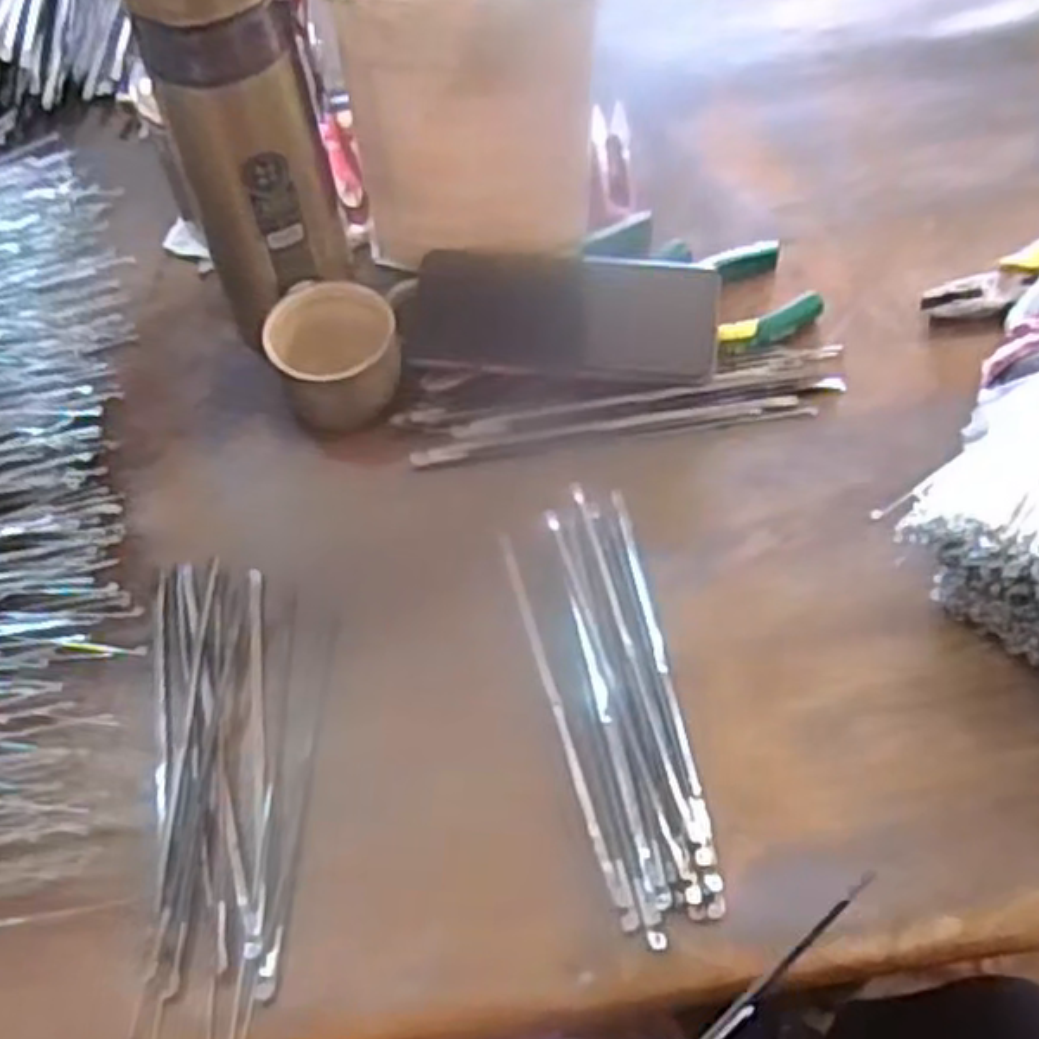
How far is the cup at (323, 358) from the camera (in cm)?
55.3
